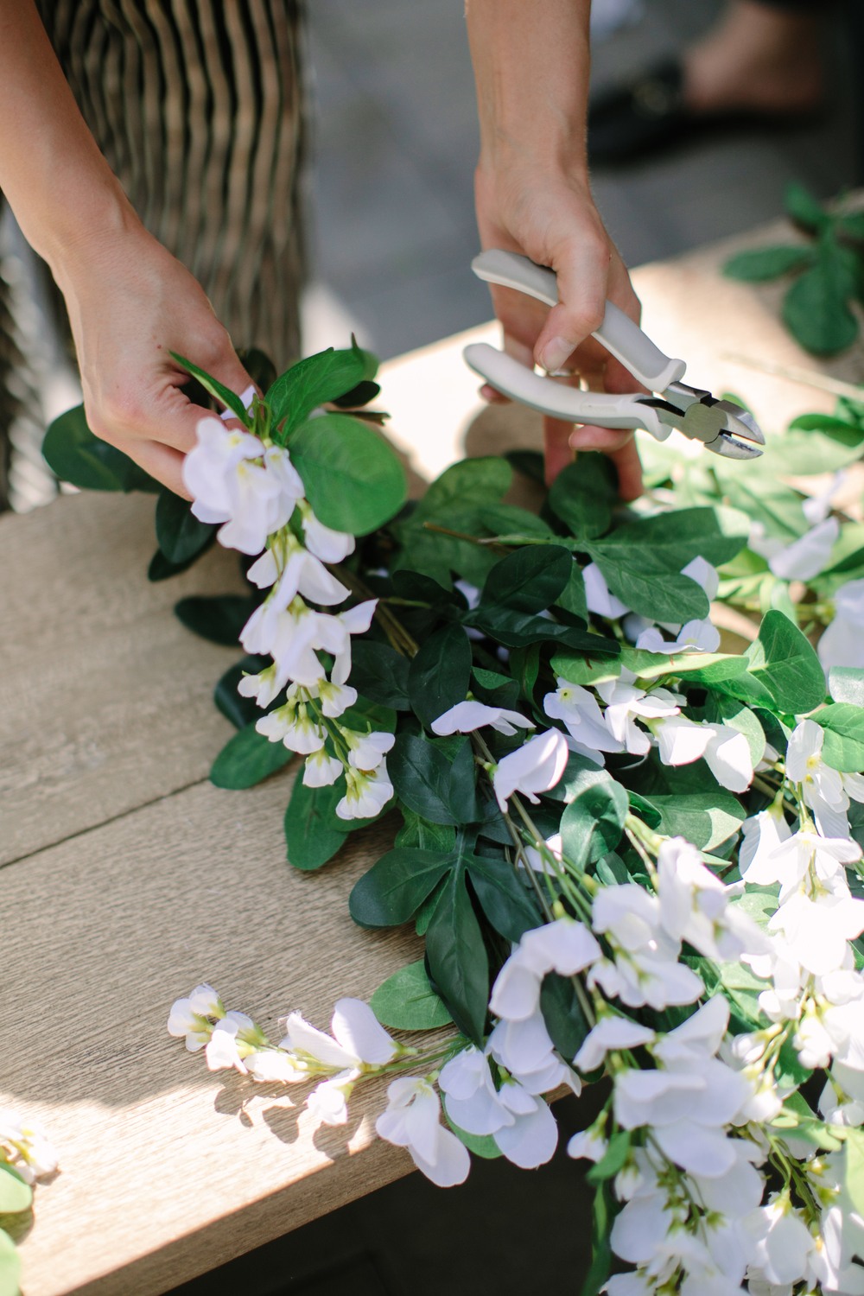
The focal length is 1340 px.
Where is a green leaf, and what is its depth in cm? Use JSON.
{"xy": [459, 958], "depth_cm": 46.9}
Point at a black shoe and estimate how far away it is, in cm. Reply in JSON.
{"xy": [666, 118], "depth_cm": 137.2}
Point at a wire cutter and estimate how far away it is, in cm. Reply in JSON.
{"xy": [631, 352], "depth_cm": 53.2}
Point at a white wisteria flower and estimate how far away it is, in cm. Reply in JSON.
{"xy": [344, 1041], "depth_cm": 47.3}
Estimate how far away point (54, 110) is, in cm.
48.7
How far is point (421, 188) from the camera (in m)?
1.350
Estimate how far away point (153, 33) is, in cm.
66.2
